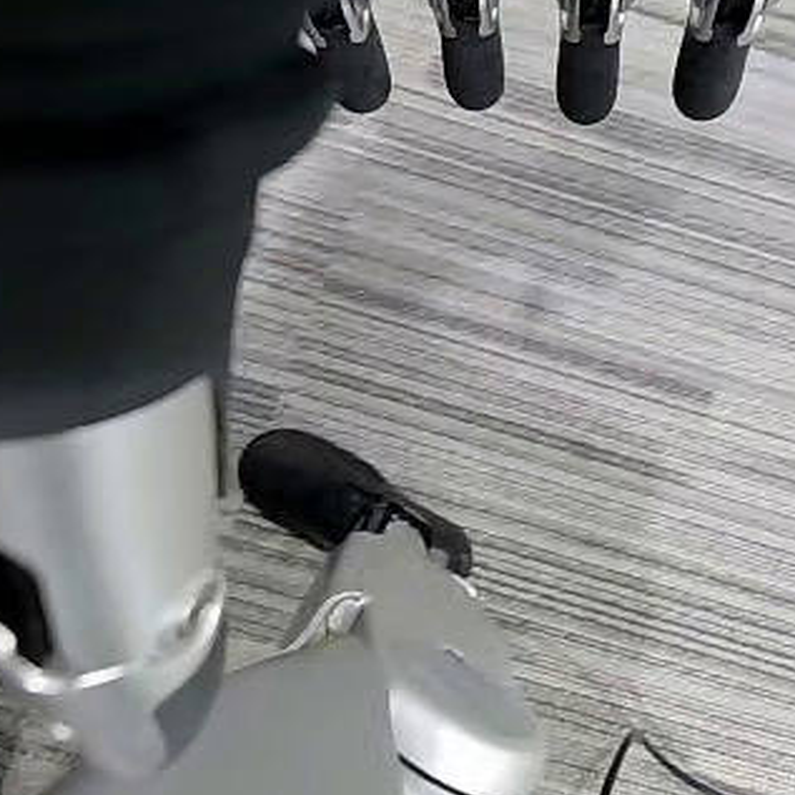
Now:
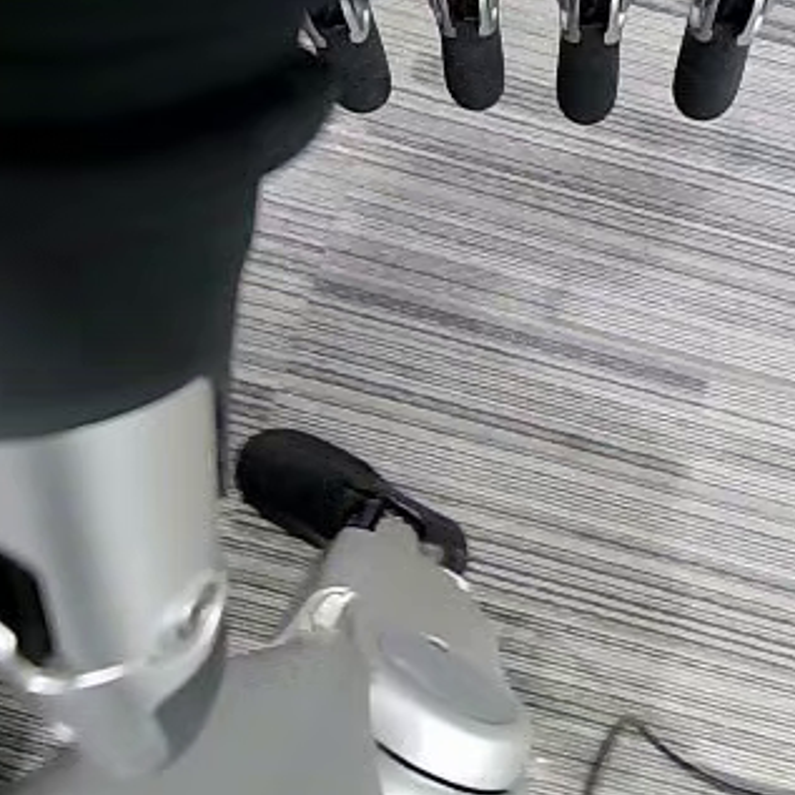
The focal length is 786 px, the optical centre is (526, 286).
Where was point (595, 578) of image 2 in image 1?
[596, 585]
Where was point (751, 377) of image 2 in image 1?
[757, 389]
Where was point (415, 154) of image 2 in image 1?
[418, 154]
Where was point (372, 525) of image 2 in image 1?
[380, 529]
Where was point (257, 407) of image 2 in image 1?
[262, 406]
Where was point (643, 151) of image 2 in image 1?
[648, 160]
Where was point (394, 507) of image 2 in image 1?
[401, 511]
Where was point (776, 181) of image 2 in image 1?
[785, 196]
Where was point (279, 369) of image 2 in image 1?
[285, 369]
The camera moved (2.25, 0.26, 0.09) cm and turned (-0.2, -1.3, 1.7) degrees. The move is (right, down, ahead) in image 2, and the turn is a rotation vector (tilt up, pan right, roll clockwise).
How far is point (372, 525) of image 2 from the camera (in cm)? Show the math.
Same point in image 1: (380, 529)
Lens distortion: small
Corrected for the turn = (380, 529) rotated by (0.2, 1.3, -1.7) degrees = (406, 529)
Parallax in x = 406 - 372 = 34 px
Pixels from centre = 406 - 526 = -120 px
Depth = (focal length × move right - pixels from centre × move ahead) / parallax = (786 × 2.25 - (-120) × 0.09) / 34 = (1768.5 - (-10.8)) / 34 = 1779.3 / 34 = 52.3 cm
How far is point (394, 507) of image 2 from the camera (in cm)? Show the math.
Same point in image 1: (401, 511)
Lens distortion: small
Corrected for the turn = (401, 511) rotated by (0.2, 1.3, -1.7) degrees = (426, 511)
Parallax in x = 426 - 394 = 32 px
Pixels from centre = 426 - 526 = -100 px
Depth = (focal length × move right - pixels from centre × move ahead) / parallax = (786 × 2.25 - (-100) × 0.09) / 32 = (1768.5 - (-9)) / 32 = 1777.5 / 32 = 55.5 cm
